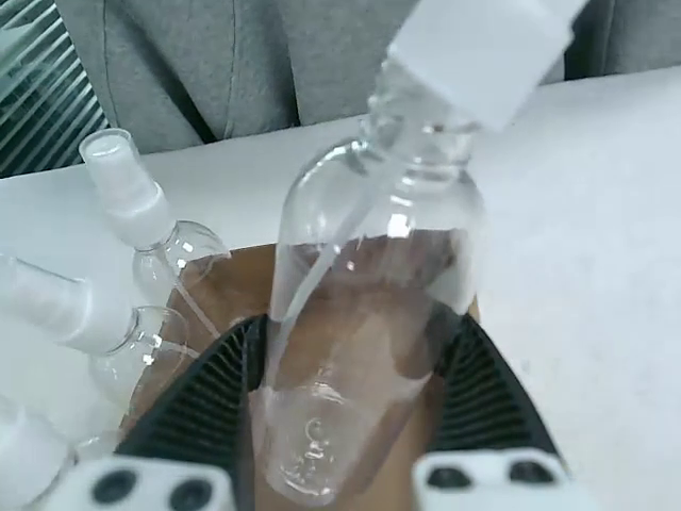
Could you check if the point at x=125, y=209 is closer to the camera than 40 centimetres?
Yes

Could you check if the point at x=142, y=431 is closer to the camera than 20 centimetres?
Yes

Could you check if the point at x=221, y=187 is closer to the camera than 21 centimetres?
No

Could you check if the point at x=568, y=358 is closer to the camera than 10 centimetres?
No

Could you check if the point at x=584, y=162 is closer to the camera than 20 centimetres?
No

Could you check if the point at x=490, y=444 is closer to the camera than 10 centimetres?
Yes

